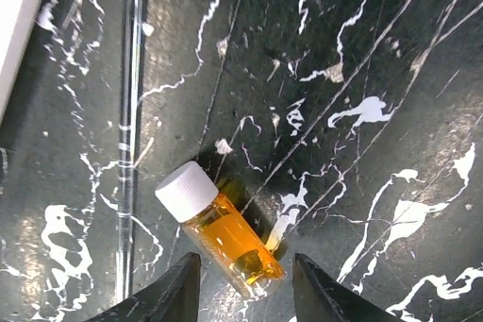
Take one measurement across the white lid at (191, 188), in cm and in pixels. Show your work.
True size ≈ 2.0 cm
Edge pixels: (167, 208), (207, 175)
Size in pixels = √((207 − 167)² + (208 − 175)²) = 52 px
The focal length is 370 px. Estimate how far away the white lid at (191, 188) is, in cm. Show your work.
Distance from the camera = focal length × true size ÷ size in pixels = 370 × 2.0 ÷ 52 = 14.2 cm
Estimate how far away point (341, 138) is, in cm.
13.7
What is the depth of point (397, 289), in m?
0.170
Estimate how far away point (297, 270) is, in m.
0.132
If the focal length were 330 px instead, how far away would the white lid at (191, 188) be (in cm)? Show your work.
Distance from the camera = focal length × true size ÷ size in pixels = 330 × 2.0 ÷ 52 = 12.7 cm
